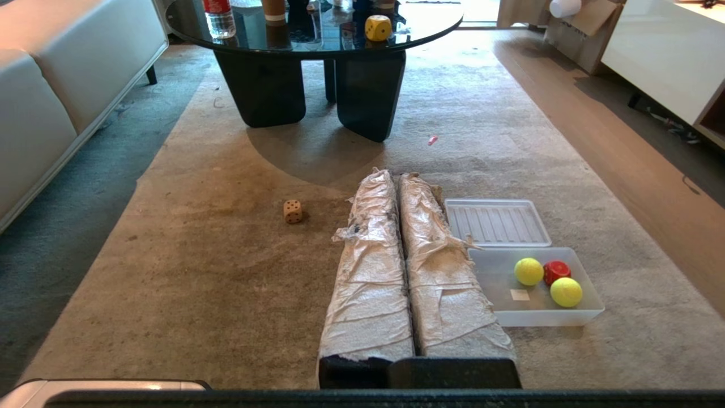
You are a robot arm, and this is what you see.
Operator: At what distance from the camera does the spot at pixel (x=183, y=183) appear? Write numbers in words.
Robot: one hundred nineteen centimetres
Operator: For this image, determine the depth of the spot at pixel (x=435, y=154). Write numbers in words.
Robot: one hundred thirty-two centimetres
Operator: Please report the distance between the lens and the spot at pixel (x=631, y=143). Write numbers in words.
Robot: one hundred forty-two centimetres
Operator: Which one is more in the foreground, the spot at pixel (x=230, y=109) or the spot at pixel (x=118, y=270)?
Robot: the spot at pixel (x=118, y=270)
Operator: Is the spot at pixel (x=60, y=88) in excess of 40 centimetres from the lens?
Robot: yes
